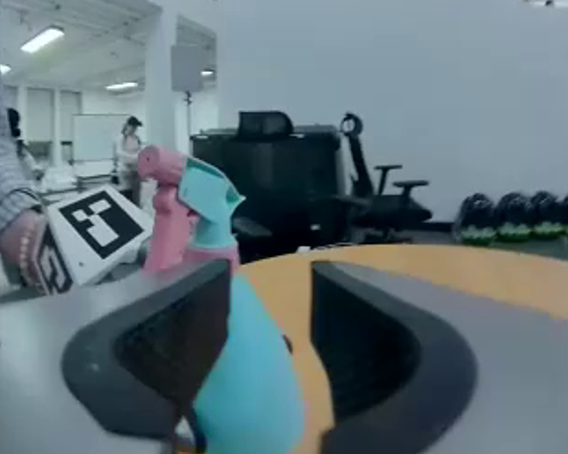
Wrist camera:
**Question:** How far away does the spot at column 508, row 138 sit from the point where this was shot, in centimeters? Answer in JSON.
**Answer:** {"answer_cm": 209.9}

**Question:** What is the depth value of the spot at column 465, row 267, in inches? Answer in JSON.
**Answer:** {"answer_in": 23.3}

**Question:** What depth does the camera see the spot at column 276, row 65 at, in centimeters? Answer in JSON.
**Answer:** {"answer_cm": 242.0}

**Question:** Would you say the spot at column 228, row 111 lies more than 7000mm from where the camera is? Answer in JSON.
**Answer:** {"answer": false}

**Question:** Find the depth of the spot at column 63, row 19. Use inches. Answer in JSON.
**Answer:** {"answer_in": 75.1}

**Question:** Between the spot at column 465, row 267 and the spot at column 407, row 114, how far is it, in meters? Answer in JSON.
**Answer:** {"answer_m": 2.122}

